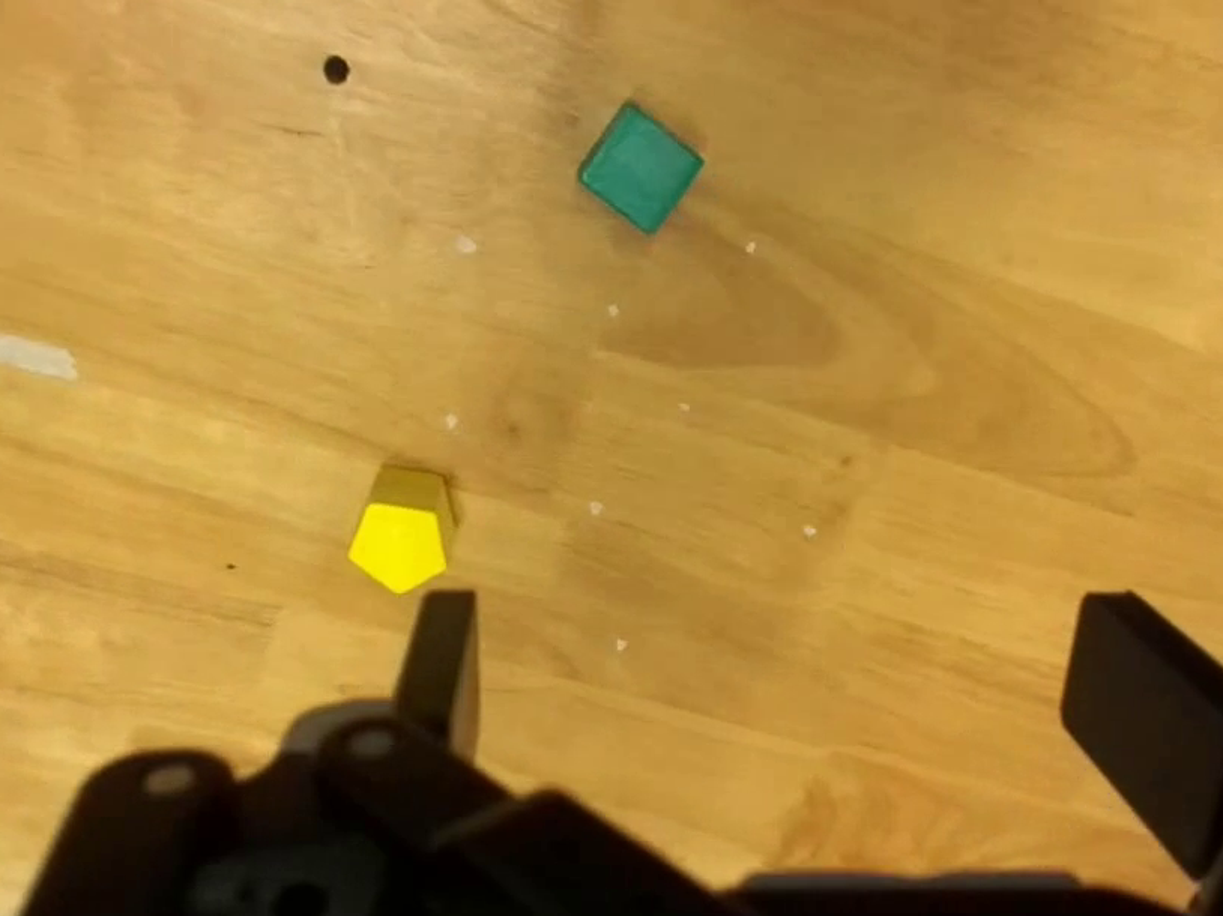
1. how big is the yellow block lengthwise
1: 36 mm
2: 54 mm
2: 54 mm
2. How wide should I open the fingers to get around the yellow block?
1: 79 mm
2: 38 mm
2: 38 mm
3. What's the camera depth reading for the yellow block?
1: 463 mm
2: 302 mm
1: 463 mm
